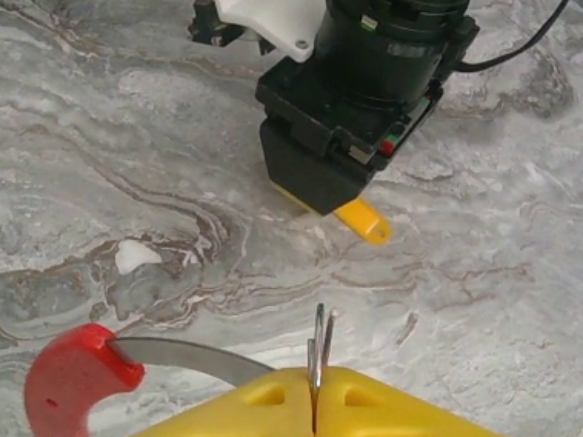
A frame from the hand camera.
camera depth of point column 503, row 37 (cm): 55
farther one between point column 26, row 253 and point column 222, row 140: point column 222, row 140
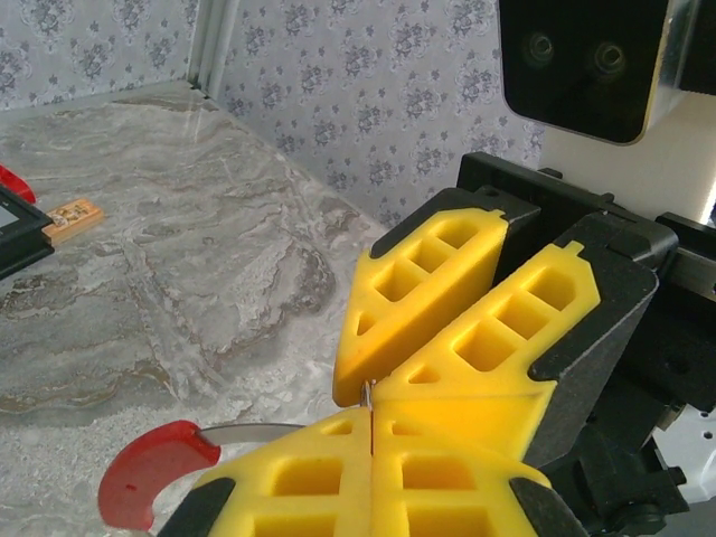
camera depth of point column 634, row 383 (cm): 13
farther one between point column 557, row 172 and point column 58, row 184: point column 58, row 184
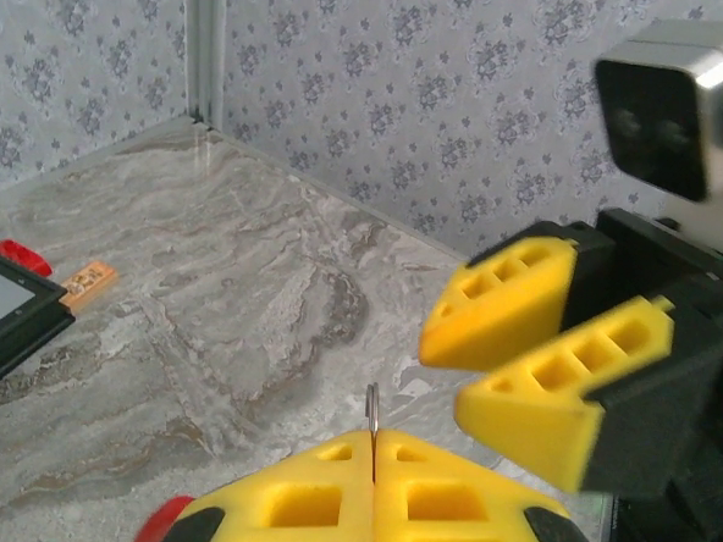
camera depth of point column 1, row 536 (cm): 32
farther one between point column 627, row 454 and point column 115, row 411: point column 115, row 411
